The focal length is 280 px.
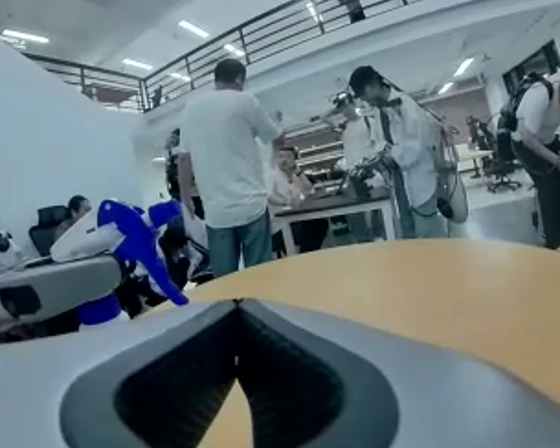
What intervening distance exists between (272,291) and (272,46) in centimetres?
357.5

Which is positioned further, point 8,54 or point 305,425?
point 8,54

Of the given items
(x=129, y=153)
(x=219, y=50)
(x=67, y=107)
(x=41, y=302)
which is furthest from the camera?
(x=219, y=50)

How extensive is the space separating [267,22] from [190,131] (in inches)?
113.67

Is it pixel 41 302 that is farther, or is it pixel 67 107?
pixel 67 107

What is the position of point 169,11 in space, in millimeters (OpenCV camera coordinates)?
(-1756, -3407, 3440)

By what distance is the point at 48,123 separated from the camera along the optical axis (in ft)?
5.70

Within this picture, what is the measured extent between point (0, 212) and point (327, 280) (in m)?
2.07

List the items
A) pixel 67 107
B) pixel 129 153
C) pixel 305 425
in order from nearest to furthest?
pixel 305 425, pixel 67 107, pixel 129 153

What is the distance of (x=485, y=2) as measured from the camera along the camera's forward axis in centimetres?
201.2

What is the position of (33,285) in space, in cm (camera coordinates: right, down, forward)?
(-21.1, 6.4, 19.1)

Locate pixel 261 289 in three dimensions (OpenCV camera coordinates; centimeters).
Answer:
(-5.0, 18.5, 78.9)

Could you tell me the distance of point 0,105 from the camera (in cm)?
130.2

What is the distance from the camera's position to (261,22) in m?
3.21

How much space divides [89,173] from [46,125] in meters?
0.58

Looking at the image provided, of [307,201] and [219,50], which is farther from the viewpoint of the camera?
[219,50]

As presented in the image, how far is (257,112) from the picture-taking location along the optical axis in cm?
138.0

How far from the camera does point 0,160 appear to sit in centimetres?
133.7

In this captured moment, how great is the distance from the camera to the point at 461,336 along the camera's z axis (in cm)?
38.5

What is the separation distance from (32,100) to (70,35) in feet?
10.81

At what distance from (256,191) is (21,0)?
16.233 feet

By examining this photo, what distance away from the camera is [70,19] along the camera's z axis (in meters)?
2.99

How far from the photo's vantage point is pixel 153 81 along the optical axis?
162.05 inches
